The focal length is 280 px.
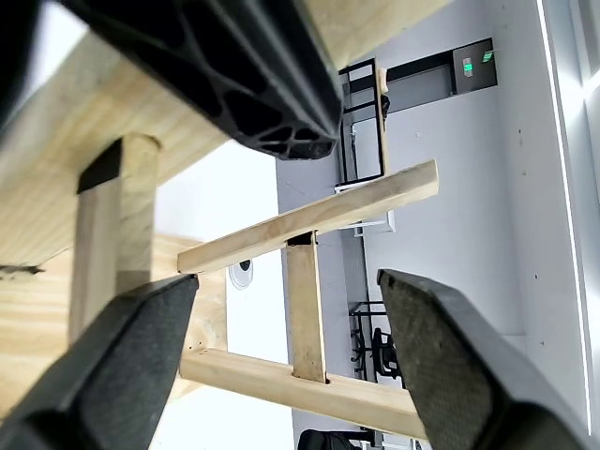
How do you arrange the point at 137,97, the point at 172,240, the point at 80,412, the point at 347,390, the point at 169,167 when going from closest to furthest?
the point at 80,412
the point at 137,97
the point at 169,167
the point at 347,390
the point at 172,240

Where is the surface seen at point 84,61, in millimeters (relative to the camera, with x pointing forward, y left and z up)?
(73, 55, 48)

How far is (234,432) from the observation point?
0.34m

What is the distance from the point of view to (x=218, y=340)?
1.039 ft

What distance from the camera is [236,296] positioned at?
361 mm

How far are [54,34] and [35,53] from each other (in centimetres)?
4.2

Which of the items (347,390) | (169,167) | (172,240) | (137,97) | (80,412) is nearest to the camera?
(80,412)

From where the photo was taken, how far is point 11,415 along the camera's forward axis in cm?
4.4

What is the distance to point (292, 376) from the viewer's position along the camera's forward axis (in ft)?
0.72

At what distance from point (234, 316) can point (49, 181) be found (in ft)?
0.92

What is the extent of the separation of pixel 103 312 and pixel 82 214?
4.4cm

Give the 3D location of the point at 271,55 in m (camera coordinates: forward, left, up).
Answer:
(0.058, 0.005, 0.039)

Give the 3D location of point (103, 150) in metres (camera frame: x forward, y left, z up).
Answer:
(0.085, 0.058, 0.029)

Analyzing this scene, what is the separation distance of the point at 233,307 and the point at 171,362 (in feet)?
0.92

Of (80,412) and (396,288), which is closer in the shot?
(80,412)

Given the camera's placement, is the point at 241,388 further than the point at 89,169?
Yes

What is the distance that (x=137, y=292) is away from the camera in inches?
2.95

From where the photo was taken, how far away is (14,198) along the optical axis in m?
0.10

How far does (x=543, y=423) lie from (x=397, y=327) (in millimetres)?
41

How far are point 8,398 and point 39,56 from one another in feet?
0.59

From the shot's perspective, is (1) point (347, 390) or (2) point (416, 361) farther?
(1) point (347, 390)

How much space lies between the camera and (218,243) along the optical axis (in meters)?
0.24

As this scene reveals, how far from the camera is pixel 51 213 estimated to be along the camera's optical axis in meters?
0.11
